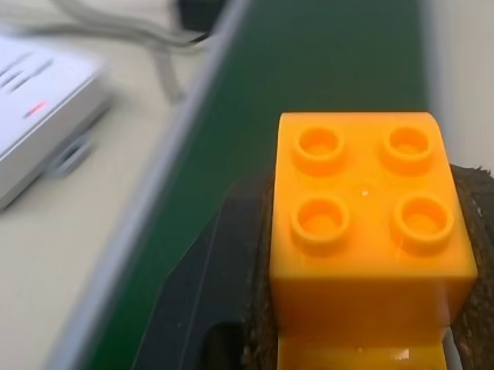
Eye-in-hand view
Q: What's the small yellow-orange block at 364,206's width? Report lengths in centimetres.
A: 3.1
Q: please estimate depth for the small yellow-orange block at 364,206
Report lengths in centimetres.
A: 7.7
